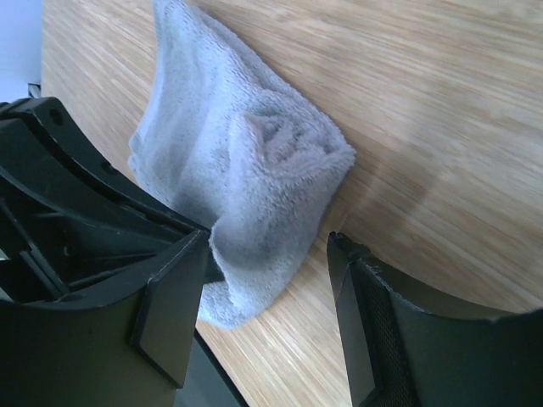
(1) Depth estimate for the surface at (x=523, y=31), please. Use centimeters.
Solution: 9.8 cm.
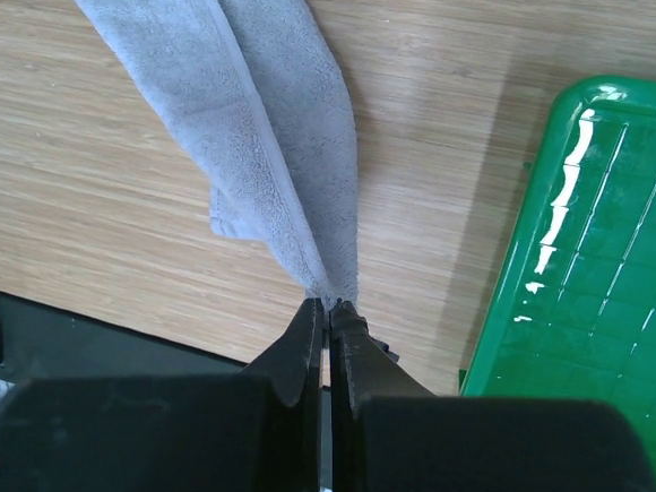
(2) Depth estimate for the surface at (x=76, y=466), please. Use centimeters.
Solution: 3.0 cm.
